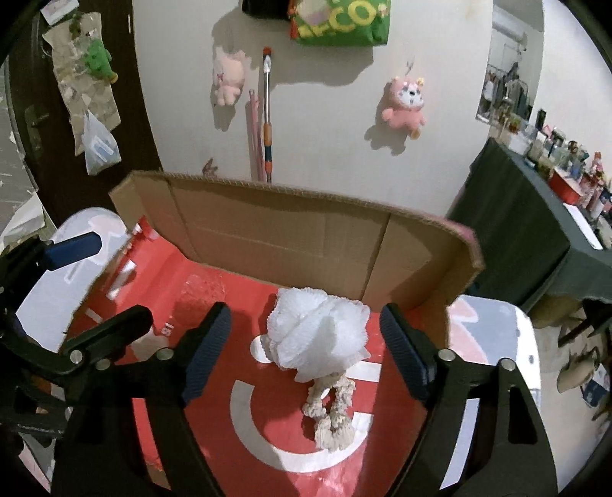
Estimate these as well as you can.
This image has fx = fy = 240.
From where the camera stands, is the spot at x=356, y=312 or the spot at x=195, y=119 closer? -> The spot at x=356, y=312.
Which is nearer in depth, the spot at x=308, y=246 or the spot at x=484, y=188? -> The spot at x=308, y=246.
Estimate the camera's range to the spot at x=323, y=272. [cm] No need to be exact. -> 24 centimetres.
ok so the spot at x=285, y=342 and the spot at x=136, y=336, which one is further away from the camera in this shot -> The spot at x=285, y=342.
From the spot at x=195, y=119, how far is the spot at x=356, y=312 (cm)? No need to be exact. -> 130 centimetres.
How far is the spot at x=136, y=336 located from the spot at x=308, y=246 (cm)? No need to be exact. -> 16 centimetres.
If you measured straight from the spot at x=484, y=188 to the spot at x=323, y=272 with a ruler, what would you get (cm)? No need to be exact. -> 97 centimetres.
